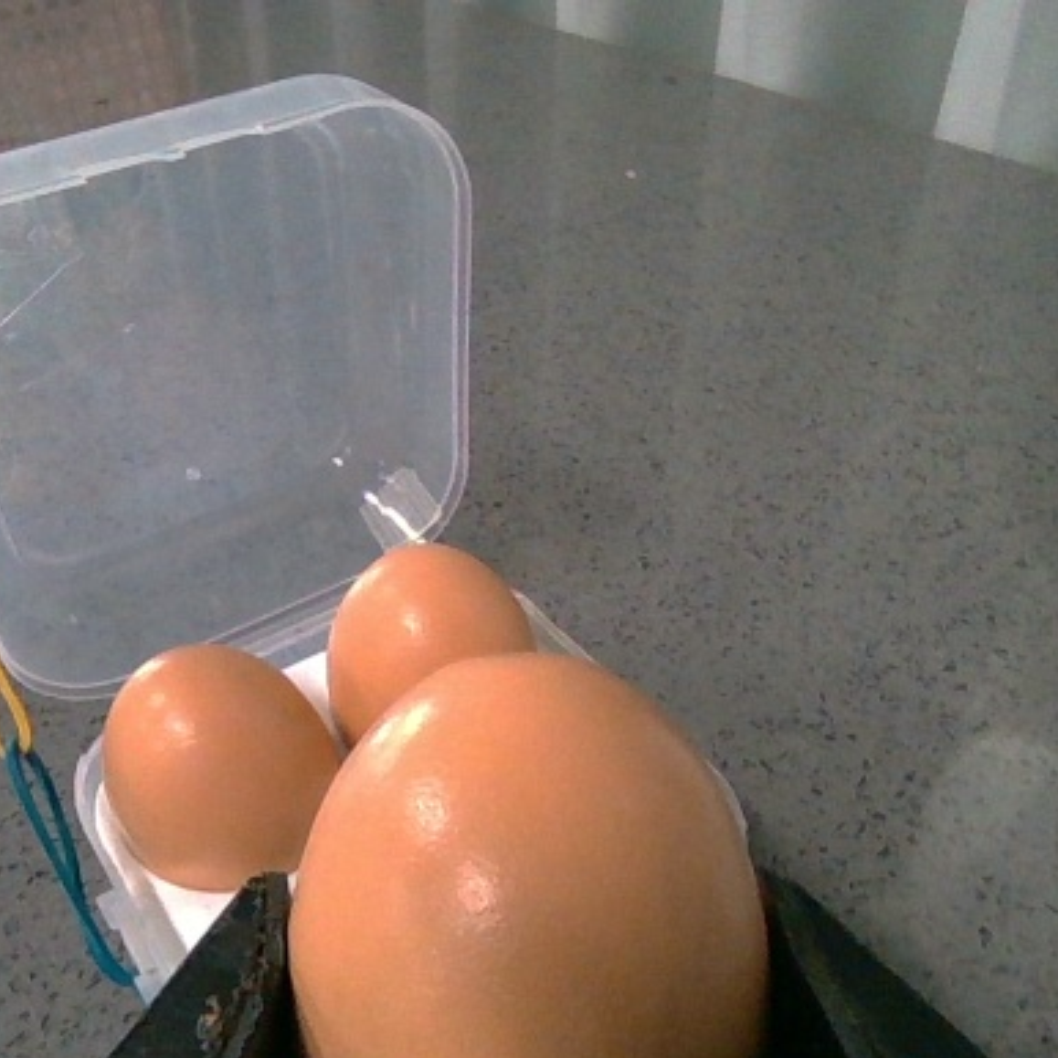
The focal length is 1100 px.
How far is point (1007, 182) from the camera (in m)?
0.480
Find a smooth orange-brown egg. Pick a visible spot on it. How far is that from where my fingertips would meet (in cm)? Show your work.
Where the fingertips would meet: at (491, 916), depth ≈ 10.0 cm
Smooth orange-brown egg: at (530, 919), depth ≈ 7.9 cm
Ahead = object depth - fingertip depth = 7.9 - 10.0 = -2.1 cm
Right of the fingertips ≈ 0.1 cm
Down from the fingertips ≈ -0.5 cm
Total distance = √(ahead² + right² + down²) = √((-2.1)² + 0.1² + (-0.5)²) = 2.2 cm
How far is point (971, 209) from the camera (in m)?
0.460
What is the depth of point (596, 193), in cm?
50.6
